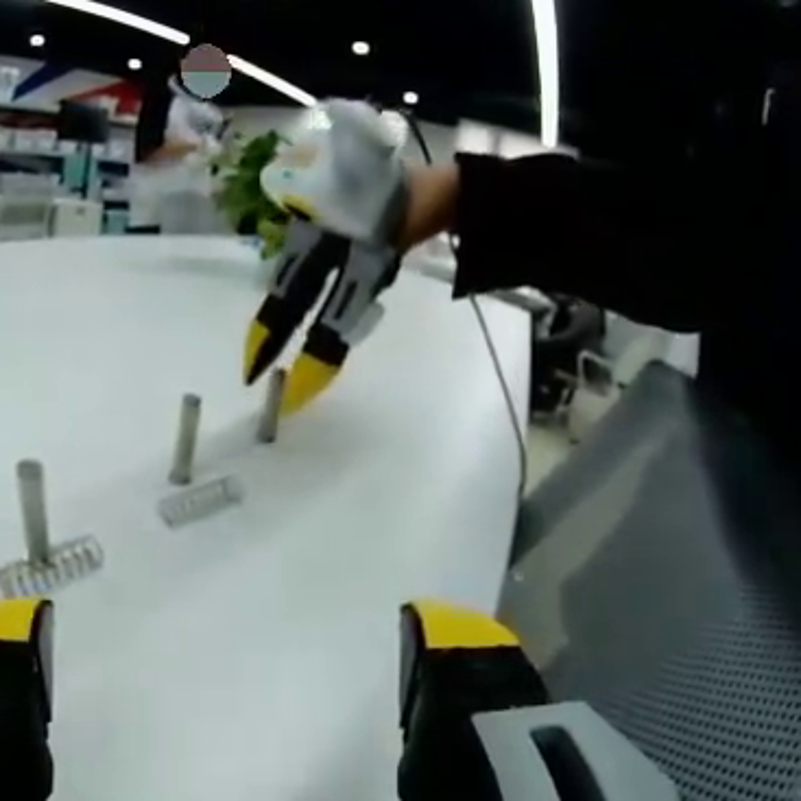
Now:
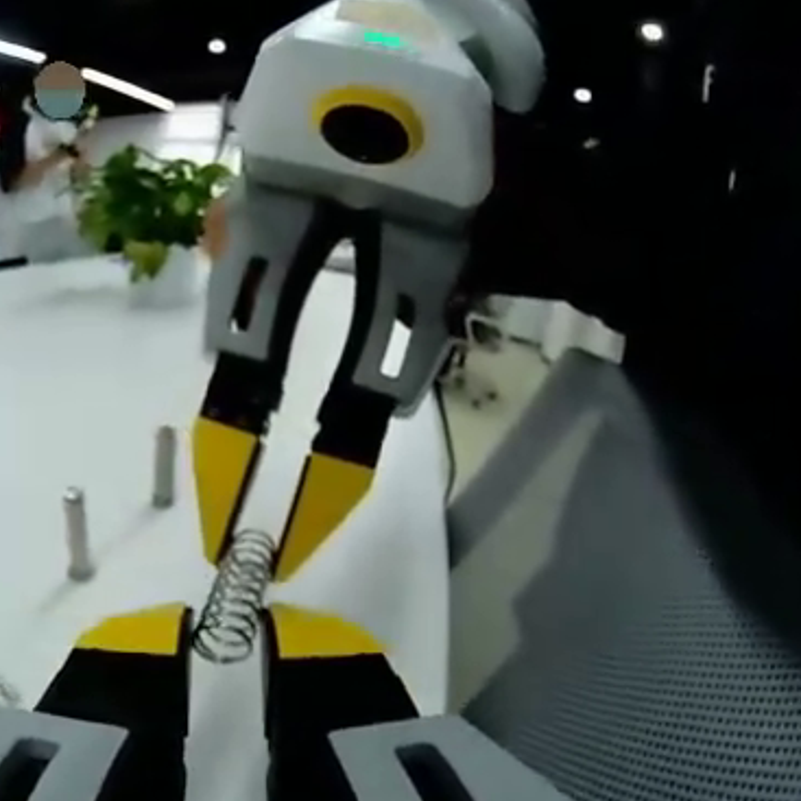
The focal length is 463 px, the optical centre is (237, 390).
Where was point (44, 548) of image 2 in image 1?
[150, 456]
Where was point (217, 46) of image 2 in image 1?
[360, 48]
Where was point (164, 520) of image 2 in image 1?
[263, 454]
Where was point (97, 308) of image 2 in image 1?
[224, 279]
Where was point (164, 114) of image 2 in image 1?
[306, 108]
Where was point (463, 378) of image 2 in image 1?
[567, 415]
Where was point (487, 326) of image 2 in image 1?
[599, 366]
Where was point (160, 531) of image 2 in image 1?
[258, 462]
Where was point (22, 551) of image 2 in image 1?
[130, 454]
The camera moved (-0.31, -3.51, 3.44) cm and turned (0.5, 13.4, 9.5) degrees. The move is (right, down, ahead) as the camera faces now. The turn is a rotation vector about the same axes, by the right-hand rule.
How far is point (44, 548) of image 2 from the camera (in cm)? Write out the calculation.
In image 1: (150, 456)
Lens distortion: too large to triangulate
Depth ≈ 25.8 cm
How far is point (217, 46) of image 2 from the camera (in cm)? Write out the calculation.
In image 1: (360, 48)
Lens distortion: too large to triangulate
Depth ≈ 358.1 cm
